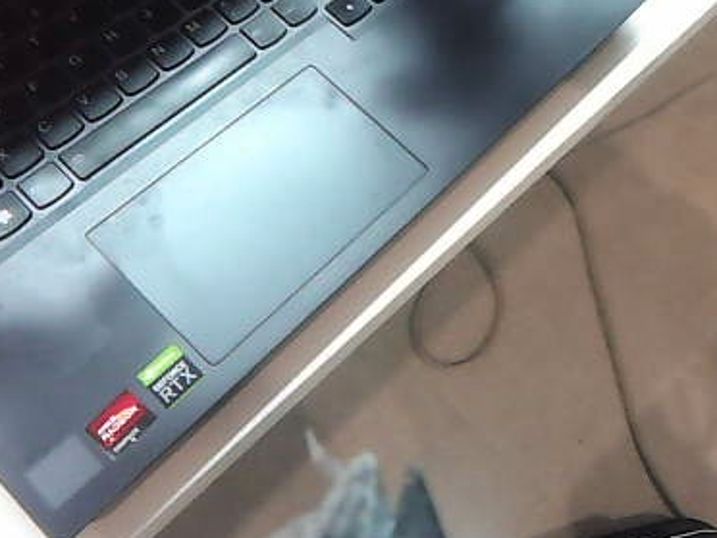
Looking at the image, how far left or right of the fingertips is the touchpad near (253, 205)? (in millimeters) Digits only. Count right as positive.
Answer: -84
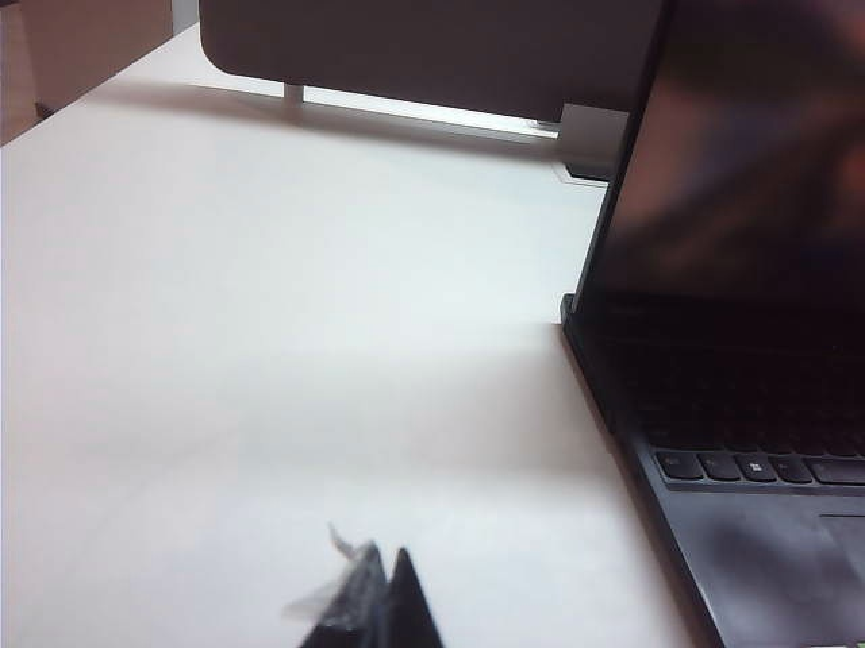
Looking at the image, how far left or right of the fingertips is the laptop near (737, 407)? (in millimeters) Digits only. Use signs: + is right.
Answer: 167
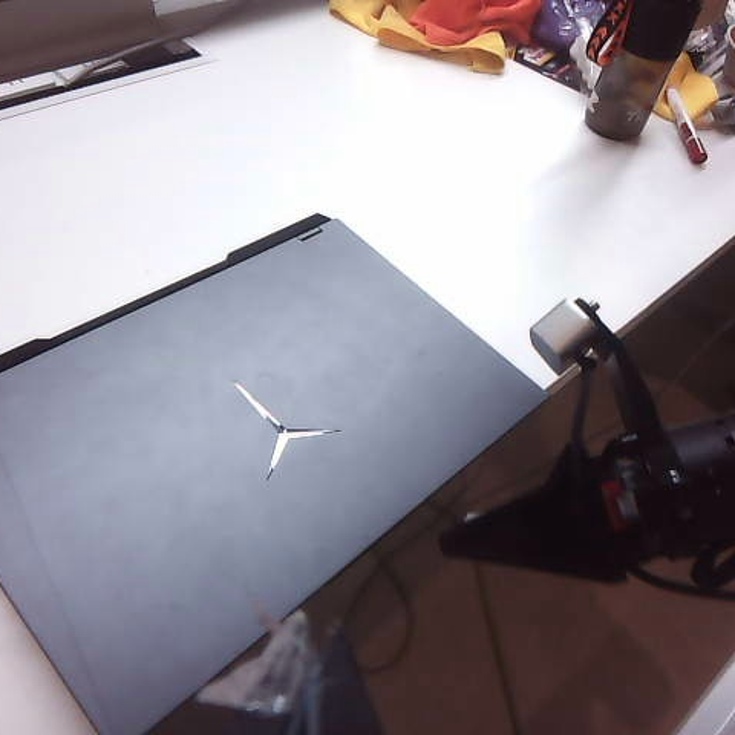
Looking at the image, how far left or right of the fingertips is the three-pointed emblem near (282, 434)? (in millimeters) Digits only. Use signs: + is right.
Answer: -61
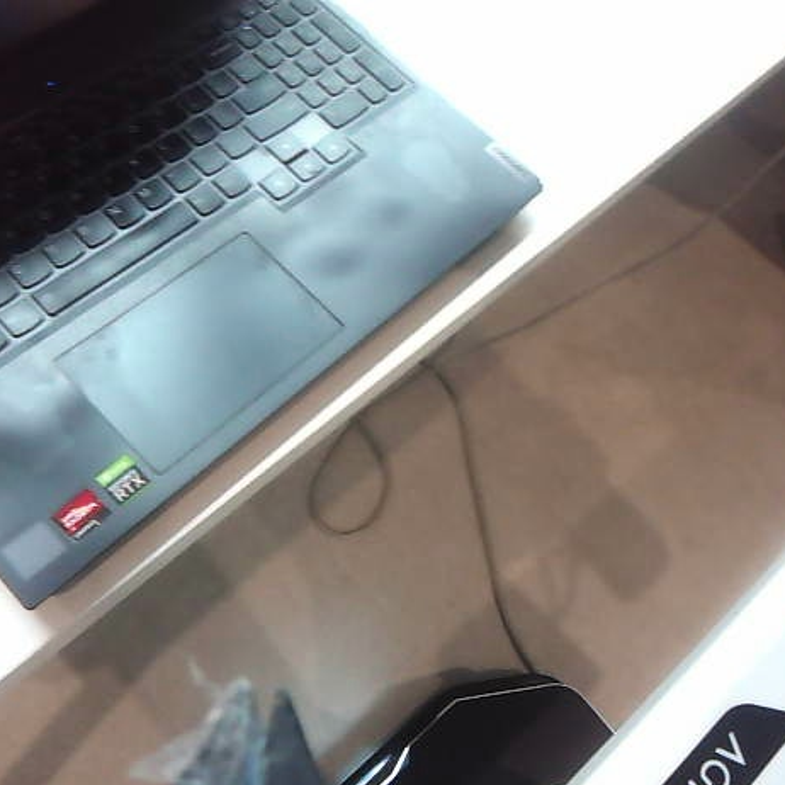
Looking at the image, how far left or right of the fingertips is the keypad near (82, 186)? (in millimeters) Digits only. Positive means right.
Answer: -125
